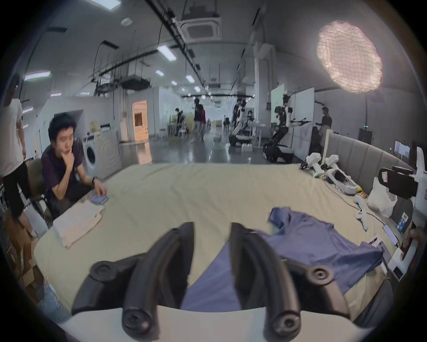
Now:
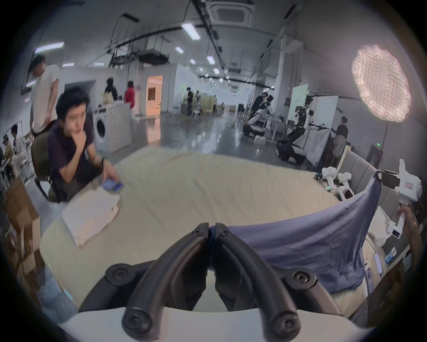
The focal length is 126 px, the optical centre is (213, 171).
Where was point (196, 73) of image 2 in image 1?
[179, 93]
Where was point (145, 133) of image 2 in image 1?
[136, 157]
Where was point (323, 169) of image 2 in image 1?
[307, 157]
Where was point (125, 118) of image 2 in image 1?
[113, 143]
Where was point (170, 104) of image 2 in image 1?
[157, 127]
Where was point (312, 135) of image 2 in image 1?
[296, 132]
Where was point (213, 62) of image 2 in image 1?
[192, 80]
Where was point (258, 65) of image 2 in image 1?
[236, 76]
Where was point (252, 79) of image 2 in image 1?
[233, 91]
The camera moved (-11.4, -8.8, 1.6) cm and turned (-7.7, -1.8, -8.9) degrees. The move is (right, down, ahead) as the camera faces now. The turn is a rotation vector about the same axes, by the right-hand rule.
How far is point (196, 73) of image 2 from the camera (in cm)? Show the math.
Same point in image 1: (179, 93)
Lens distortion: too large to triangulate
Depth by eye ≈ 564.9 cm
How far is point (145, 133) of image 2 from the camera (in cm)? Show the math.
Same point in image 1: (136, 157)
Lens distortion: too large to triangulate
Depth by eye ≈ 314.4 cm
